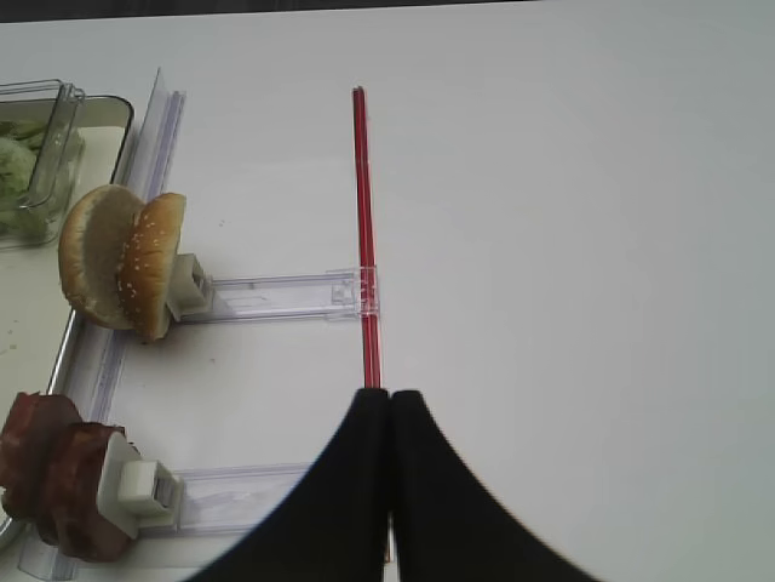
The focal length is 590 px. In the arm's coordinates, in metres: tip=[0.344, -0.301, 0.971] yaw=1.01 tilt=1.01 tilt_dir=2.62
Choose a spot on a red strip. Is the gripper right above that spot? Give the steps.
Red strip: pixel (363, 230)
Where the gripper would land: (409, 567)
Gap right in the picture: about -0.026 m
Gap up in the picture: about 0.200 m
Picture right, in the arm's axes = (cos(yaw), sin(yaw)) = (cos(1.01), sin(1.01)) = (0.532, 0.847)
Picture up, in the arm's axes = (-sin(yaw), cos(yaw)) = (-0.847, 0.532)
Move = gap right * picture right + gap up * picture up = -0.026 * (0.532, 0.847) + 0.200 * (-0.847, 0.532) = (-0.183, 0.084) m
New position = tip + move = (0.344, -0.301) + (-0.183, 0.084) = (0.161, -0.217) m
Distance to move = sqrt((-0.183)^2 + 0.084^2) = 0.201 m
Lined up (within 0.02 m)? 0.201 >= 0.02, so no
